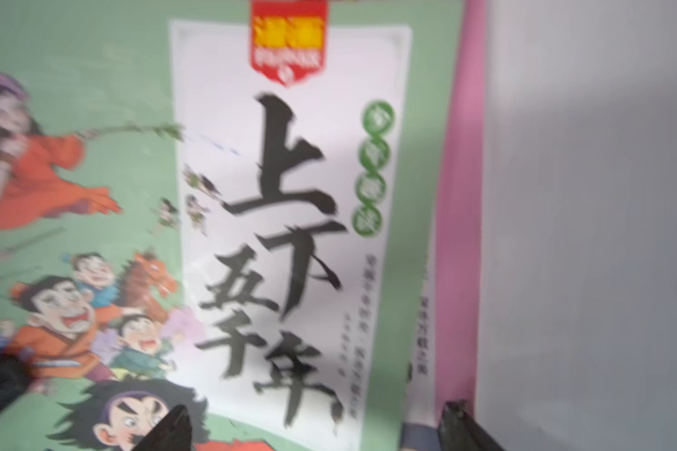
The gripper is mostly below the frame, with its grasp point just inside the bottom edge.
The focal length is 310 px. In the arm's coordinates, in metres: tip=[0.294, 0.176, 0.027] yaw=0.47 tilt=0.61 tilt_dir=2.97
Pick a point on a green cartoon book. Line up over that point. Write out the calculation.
Green cartoon book: at (161, 172)
Where the gripper would land: (337, 394)
Gap right in the picture ≈ -0.057 m
Gap up in the picture ≈ 0.074 m
Picture right, in the arm's axes = (cos(yaw), sin(yaw)) = (cos(0.47), sin(0.47)) = (0.892, 0.453)
Picture up, in the arm's axes = (-sin(yaw), cos(yaw)) = (-0.453, 0.892)
Move = gap right · picture right + gap up · picture up = -0.057 · (0.892, 0.453) + 0.074 · (-0.453, 0.892) = (-0.084, 0.040) m
Target = tip + move = (0.294, 0.176) + (-0.084, 0.040) = (0.210, 0.216) m
Distance to move = √((-0.084)² + 0.040²) = 0.093 m
Lined up already (within 0.02 m)? 0.093 ≥ 0.02, so no
